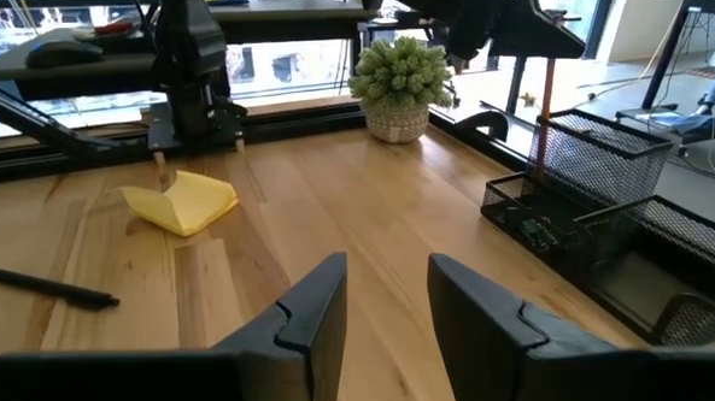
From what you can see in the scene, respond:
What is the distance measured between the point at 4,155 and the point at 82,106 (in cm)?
29.4

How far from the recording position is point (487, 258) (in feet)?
1.16

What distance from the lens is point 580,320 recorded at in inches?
11.42

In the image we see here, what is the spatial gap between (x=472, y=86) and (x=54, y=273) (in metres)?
3.73

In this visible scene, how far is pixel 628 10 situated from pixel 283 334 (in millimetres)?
5048

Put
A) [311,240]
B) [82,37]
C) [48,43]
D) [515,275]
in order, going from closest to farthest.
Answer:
[515,275], [311,240], [48,43], [82,37]

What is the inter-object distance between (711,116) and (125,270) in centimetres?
350.0

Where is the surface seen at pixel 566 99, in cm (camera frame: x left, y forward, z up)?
(-184.5, 345.5, 89.6)

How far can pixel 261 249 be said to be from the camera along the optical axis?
362 millimetres

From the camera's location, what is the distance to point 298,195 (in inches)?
17.64

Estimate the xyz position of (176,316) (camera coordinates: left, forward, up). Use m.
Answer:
(0.136, 0.292, -0.087)

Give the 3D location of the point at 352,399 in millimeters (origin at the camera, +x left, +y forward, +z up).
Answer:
(3, 237, -121)

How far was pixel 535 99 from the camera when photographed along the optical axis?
355.1 cm

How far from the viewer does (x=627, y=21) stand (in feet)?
12.86

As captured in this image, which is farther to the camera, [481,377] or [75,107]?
[75,107]

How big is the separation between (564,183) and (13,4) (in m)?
3.66

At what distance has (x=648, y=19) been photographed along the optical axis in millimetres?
3924

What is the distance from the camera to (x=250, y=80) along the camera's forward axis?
3.21 m

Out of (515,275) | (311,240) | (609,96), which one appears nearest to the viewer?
(515,275)

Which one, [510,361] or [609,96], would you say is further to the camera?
[609,96]

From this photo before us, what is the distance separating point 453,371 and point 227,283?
271 millimetres

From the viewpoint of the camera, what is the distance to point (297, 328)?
6.4cm

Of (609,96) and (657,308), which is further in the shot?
(609,96)
